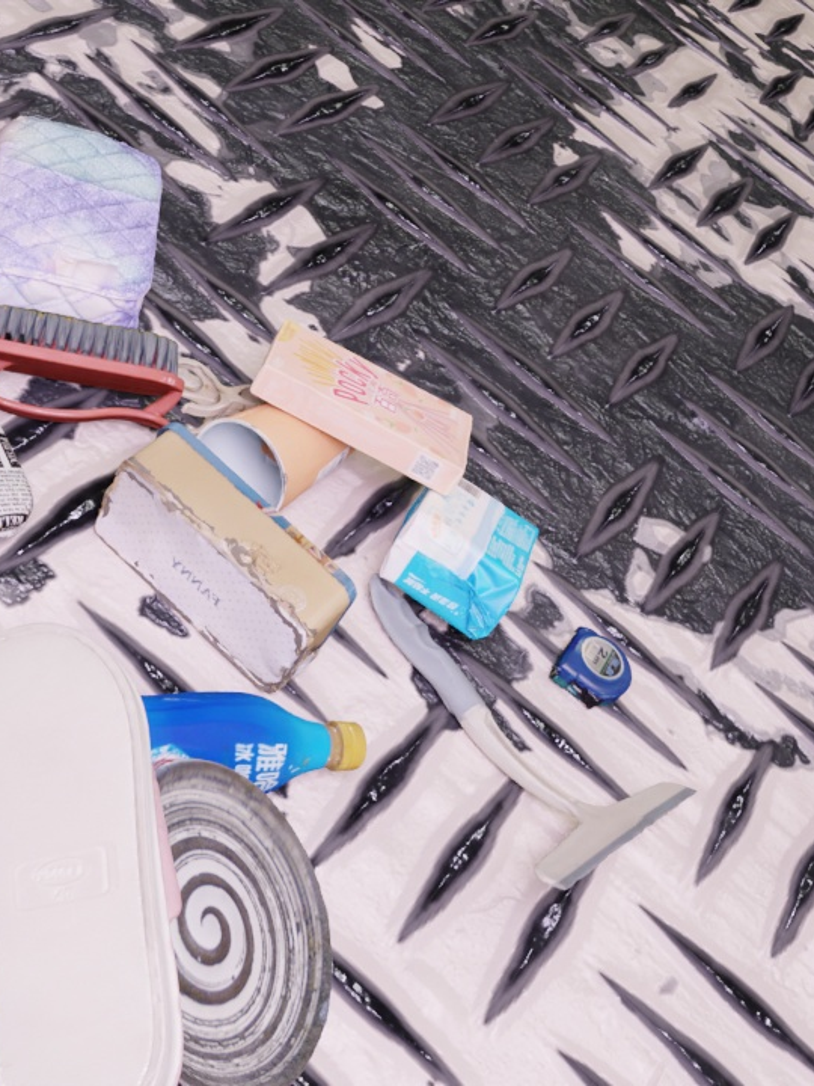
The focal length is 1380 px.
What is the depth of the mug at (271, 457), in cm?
98.7
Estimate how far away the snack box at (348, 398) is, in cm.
97.8
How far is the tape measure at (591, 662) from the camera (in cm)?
100.1
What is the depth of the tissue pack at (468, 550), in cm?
98.0
